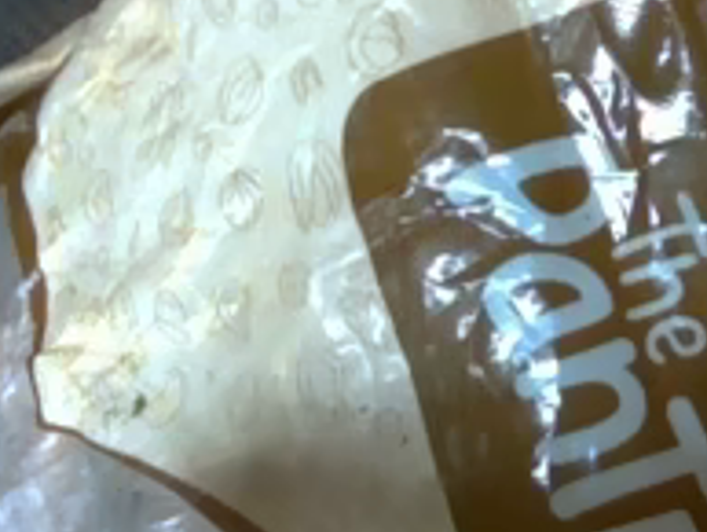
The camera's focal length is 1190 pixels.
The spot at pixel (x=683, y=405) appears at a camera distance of 10 cm.
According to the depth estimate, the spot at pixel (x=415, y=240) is 11 cm from the camera.
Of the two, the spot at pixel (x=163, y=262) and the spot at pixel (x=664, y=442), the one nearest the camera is the spot at pixel (x=664, y=442).
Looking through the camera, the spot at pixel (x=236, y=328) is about 13 cm away.
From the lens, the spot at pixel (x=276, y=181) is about 12 cm away.
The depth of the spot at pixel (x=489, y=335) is 11 cm.
